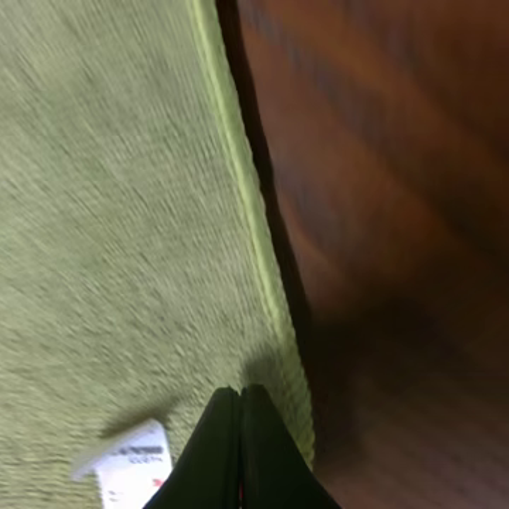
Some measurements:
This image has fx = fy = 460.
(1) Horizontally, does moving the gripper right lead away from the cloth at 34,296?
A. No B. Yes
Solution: B
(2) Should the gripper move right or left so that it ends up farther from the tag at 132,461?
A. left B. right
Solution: B
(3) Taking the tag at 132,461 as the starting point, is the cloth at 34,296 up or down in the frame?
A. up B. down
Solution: A
